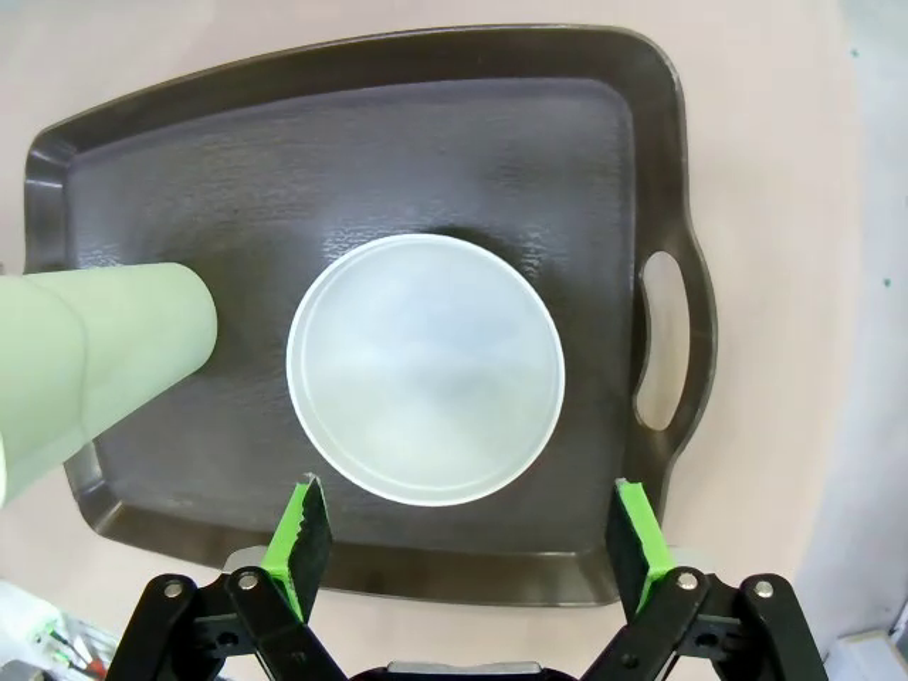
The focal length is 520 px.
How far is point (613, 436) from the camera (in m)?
0.255
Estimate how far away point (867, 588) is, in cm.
120.2
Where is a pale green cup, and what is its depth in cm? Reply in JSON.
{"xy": [92, 371], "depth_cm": 16.6}
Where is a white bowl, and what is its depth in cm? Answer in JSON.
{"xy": [427, 368], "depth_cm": 24.8}
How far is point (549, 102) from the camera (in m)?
0.221
